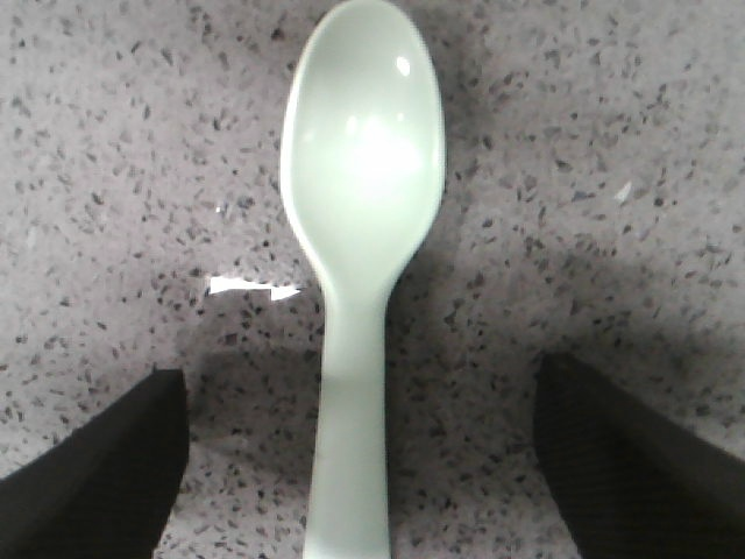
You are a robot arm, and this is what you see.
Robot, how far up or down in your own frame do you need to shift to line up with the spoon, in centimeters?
For the arm to point straight at the spoon, its up/down shift in the gripper's own frame is 5 centimetres up.
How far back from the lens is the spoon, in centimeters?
The distance between the lens and the spoon is 11 centimetres.
